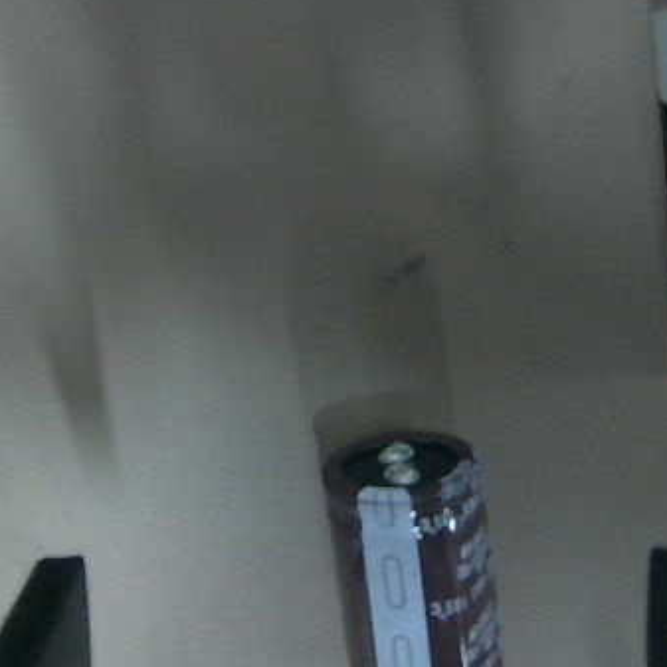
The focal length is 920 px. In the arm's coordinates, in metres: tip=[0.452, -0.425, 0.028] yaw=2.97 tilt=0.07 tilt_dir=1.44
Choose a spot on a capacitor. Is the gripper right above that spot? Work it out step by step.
Capacitor: at (404, 493)
Spot straight below the gripper: (358, 568)
Offset right in the picture ≈ 0.008 m
Offset up in the picture ≈ 0.015 m
Picture right, in the arm's axes = (cos(yaw), sin(yaw)) = (cos(2.97), sin(2.97)) = (-0.985, 0.171)
Picture up, in the arm's axes = (-sin(yaw), cos(yaw)) = (-0.171, -0.985)
Move = offset right · picture right + offset up · picture up = 0.008 · (-0.985, 0.171) + 0.015 · (-0.171, -0.985) = (-0.010, -0.013) m
Target = tip + move = (0.452, -0.425) + (-0.010, -0.013) = (0.442, -0.438) m
Distance to move = √((-0.010)² + (-0.013)²) = 0.016 m
Lined up (within 0.02 m)? 0.016 < 0.02, so yes
